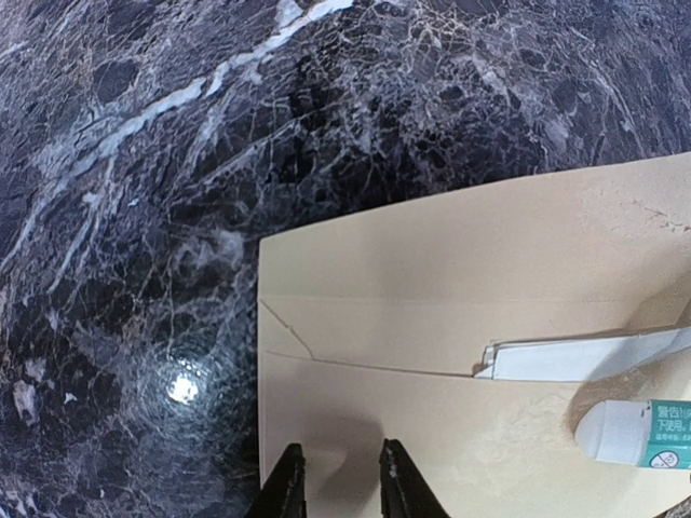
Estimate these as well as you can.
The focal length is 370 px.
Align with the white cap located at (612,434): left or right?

Right

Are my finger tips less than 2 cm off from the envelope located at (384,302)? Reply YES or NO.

NO

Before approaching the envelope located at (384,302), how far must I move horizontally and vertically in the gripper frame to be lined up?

Right by 1.0 cm / up by 3.7 cm

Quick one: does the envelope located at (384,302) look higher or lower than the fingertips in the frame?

Higher

